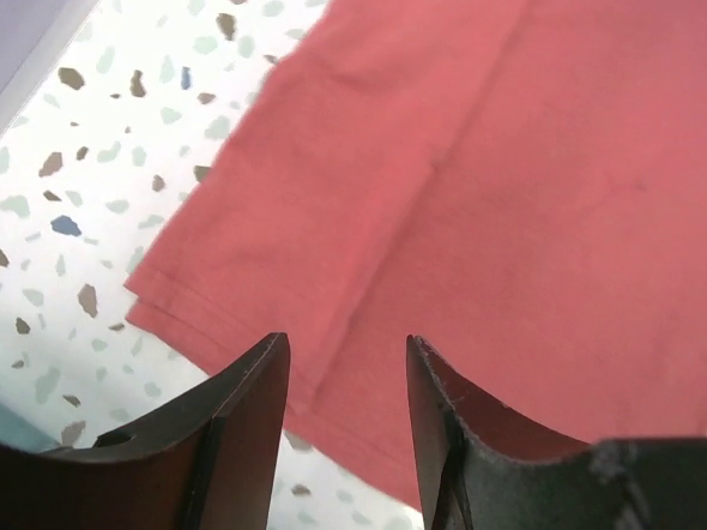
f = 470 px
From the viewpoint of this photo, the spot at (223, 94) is 320mm away.
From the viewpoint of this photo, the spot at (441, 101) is 310mm away.
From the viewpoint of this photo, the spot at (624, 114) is 303mm away.
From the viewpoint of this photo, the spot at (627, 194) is 300mm away.
